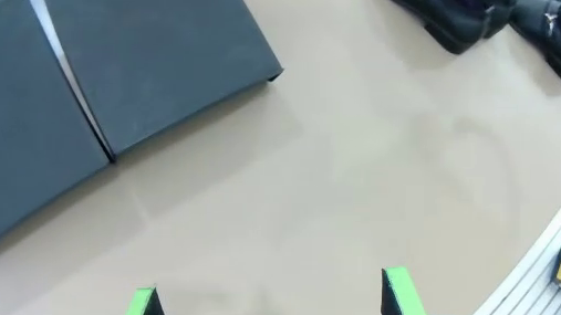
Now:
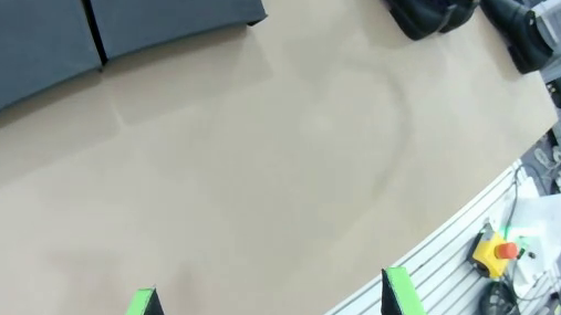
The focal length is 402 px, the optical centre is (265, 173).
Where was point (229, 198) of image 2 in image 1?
[276, 278]
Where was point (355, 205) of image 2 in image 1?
[419, 259]
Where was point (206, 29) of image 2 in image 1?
[218, 98]
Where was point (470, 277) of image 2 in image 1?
[557, 299]
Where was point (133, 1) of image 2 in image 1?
[132, 84]
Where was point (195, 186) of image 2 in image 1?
[236, 271]
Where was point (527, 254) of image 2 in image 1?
out of view
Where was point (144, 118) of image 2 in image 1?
[171, 206]
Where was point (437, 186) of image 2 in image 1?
[509, 216]
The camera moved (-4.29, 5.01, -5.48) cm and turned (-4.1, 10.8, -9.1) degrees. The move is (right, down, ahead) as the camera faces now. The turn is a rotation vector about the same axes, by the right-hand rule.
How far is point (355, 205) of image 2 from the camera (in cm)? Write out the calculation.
Same point in image 1: (419, 259)
Lens distortion: too large to triangulate
Depth ≈ 56.1 cm
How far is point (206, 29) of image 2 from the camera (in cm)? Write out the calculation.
Same point in image 1: (218, 98)
Lens distortion: too large to triangulate
Depth ≈ 46.6 cm
